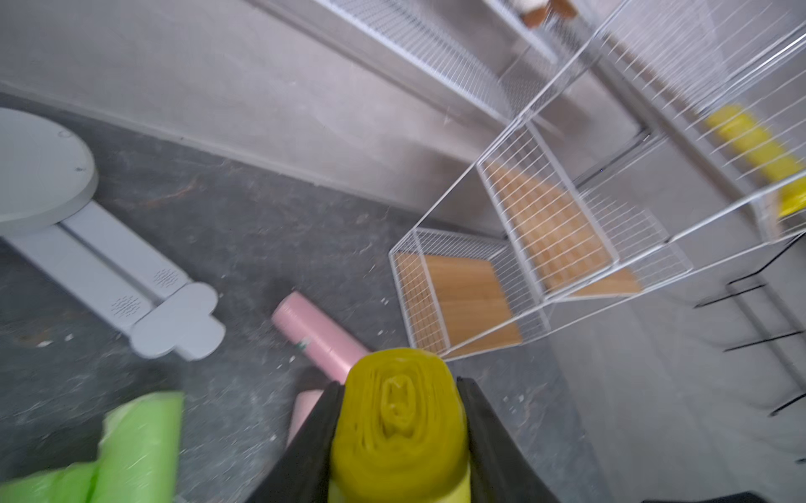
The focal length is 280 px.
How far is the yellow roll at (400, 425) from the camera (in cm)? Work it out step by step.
Real size ≈ 3.4 cm
Opposite edges: (336, 425), (466, 425)
Size in the image = 466 - 336 = 130 px
Depth = focal length × real size / size in the image = 280 × 3.4 / 130 = 7.3 cm
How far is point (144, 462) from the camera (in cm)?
21.9
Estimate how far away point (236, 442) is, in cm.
28.5
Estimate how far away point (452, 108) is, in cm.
49.1
